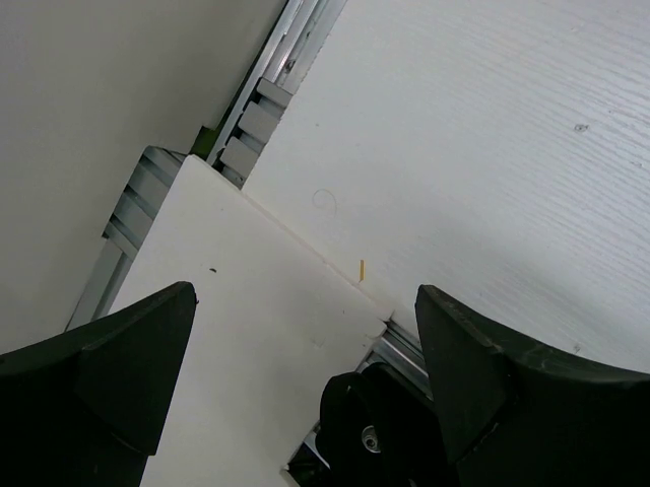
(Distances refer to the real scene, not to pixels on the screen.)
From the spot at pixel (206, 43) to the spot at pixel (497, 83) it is 212 millimeters.
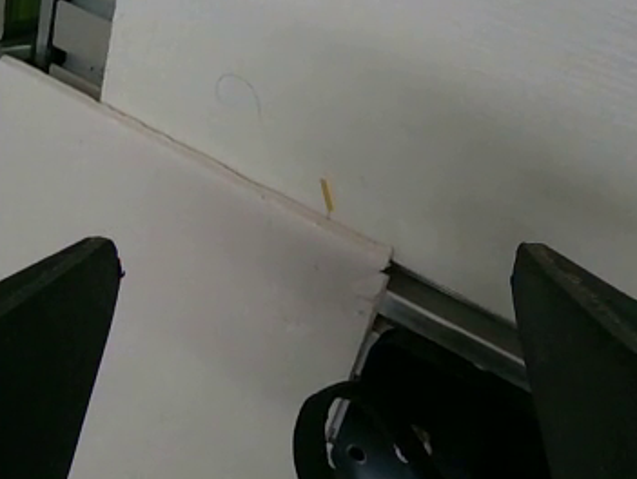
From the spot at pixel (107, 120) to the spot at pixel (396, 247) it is 126 millimeters.
